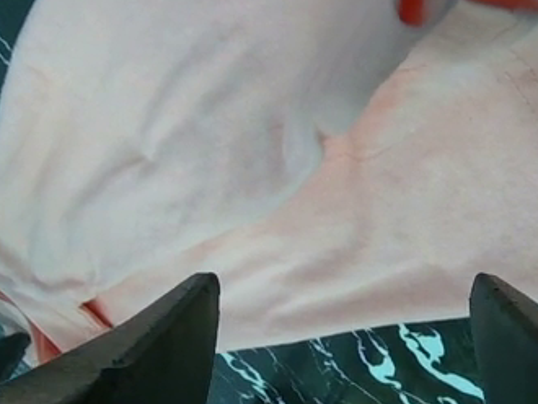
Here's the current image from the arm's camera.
Prompt: In the left-right direction, how far is the pink cloth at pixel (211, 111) from the fingers? Roughly is fine.
Response: left: 0.05 metres

Prompt: How far ahead of your fingertips is the pink cloth, counting only the way the gripper faces? Roughly is fine.
Response: about 0.10 metres

